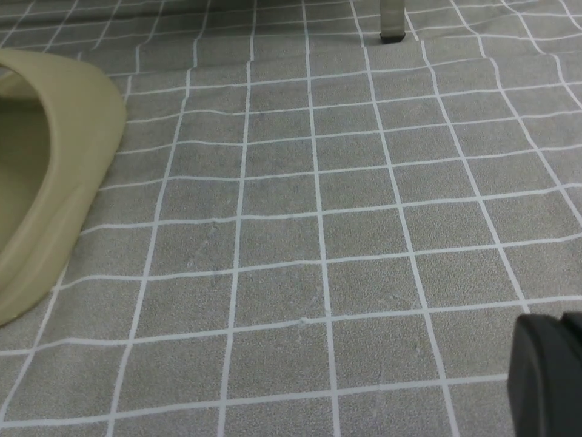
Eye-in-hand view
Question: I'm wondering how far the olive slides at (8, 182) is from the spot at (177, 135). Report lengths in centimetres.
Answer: 11.3 centimetres

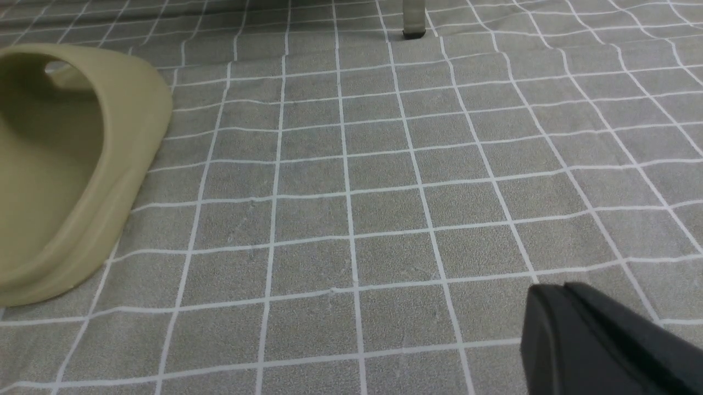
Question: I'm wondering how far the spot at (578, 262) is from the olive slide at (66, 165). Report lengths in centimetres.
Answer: 33.5 centimetres

